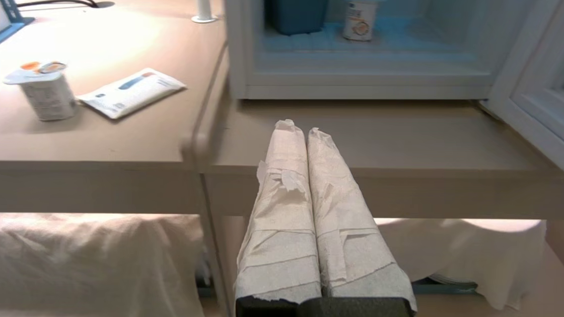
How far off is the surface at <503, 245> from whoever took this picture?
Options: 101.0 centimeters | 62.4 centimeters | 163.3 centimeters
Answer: 62.4 centimeters
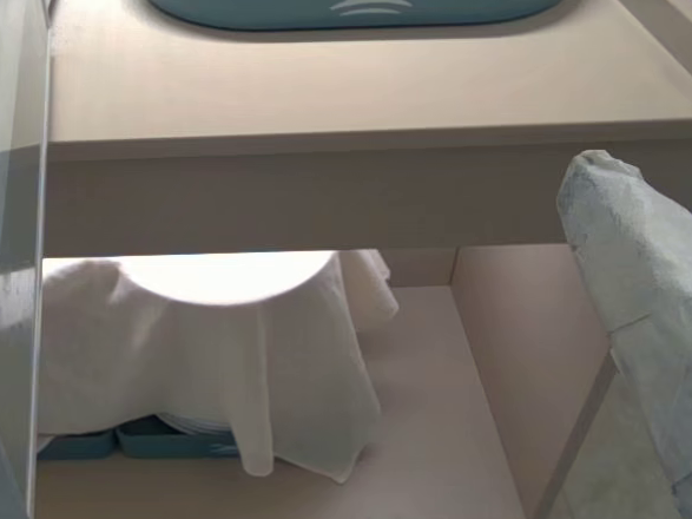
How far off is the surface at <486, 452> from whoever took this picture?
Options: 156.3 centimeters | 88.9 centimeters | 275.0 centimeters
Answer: 88.9 centimeters
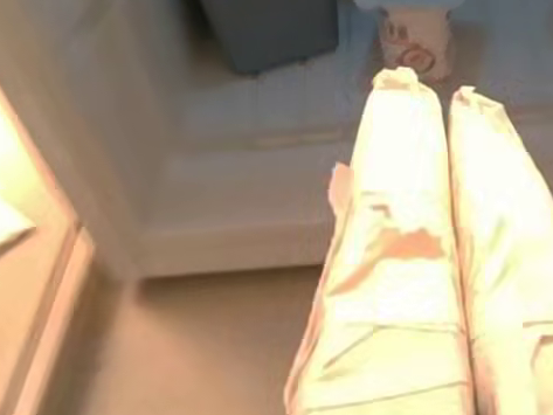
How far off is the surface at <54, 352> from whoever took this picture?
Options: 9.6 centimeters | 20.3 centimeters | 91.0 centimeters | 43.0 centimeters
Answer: 43.0 centimeters
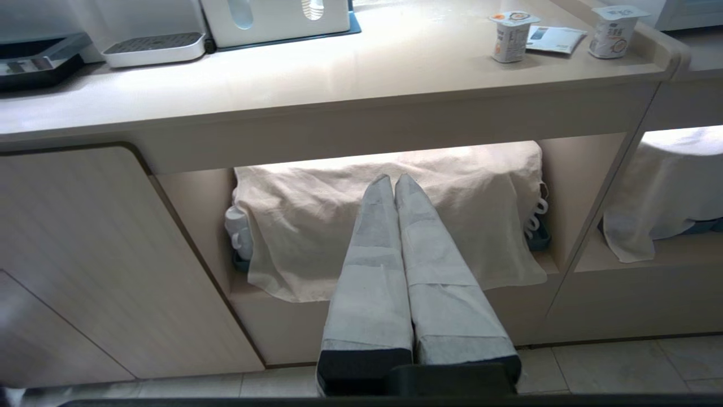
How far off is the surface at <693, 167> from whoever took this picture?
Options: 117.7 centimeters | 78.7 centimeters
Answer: 78.7 centimeters
